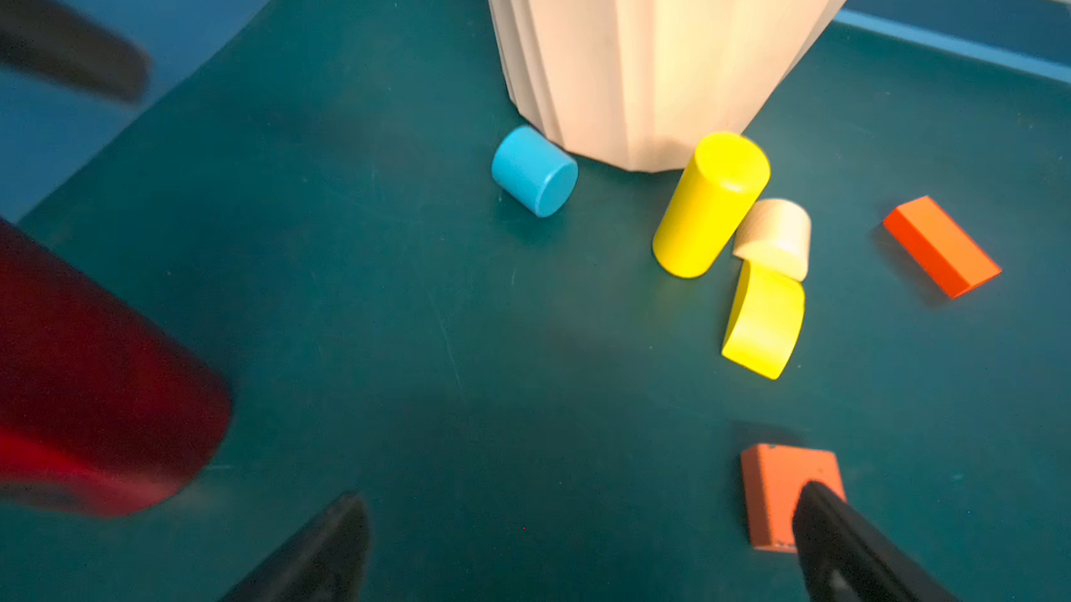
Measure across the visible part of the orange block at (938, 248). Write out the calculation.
Real size: about 2.8 cm
Endpoints: (921, 265), (960, 228)
Size in the image = sqrt((960 - 921)^2 + (265 - 228)^2) = 54 px
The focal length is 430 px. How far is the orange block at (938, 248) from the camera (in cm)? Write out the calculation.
Distance = focal length * real size / size in the image = 430 * 2.8 / 54 = 22.3 cm
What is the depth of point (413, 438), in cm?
14.6
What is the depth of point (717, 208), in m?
0.16
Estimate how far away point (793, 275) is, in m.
0.20
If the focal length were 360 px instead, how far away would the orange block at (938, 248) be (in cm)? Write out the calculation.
Distance = focal length * real size / size in the image = 360 * 2.8 / 54 = 18.7 cm
